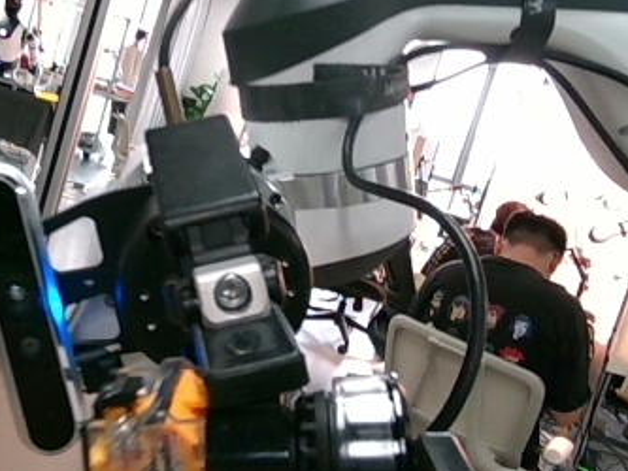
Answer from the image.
sensor-to-switch at x=149, y=470 distance - 16.7 cm.
depth reading for the point at x=149, y=441 - 16.7 cm.
farther from viewpoint the point at x=312, y=443 vs the point at x=225, y=161 - The point at x=225, y=161.
